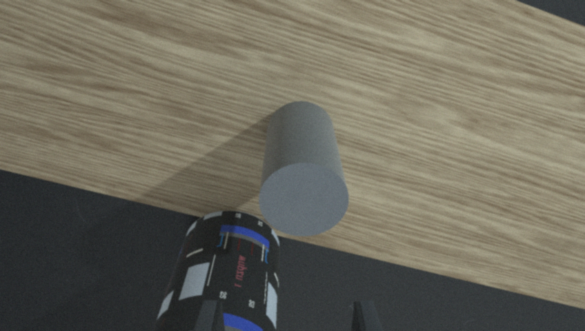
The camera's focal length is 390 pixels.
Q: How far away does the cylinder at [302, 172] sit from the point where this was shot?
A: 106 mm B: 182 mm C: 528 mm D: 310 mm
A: B: 182 mm
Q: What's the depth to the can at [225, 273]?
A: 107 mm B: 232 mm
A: B: 232 mm
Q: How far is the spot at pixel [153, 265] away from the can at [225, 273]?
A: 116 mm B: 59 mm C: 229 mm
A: A: 116 mm
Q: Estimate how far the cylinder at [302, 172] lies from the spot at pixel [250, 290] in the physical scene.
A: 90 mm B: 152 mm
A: A: 90 mm
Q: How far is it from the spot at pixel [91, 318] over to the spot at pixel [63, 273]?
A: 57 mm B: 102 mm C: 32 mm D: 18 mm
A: A: 57 mm
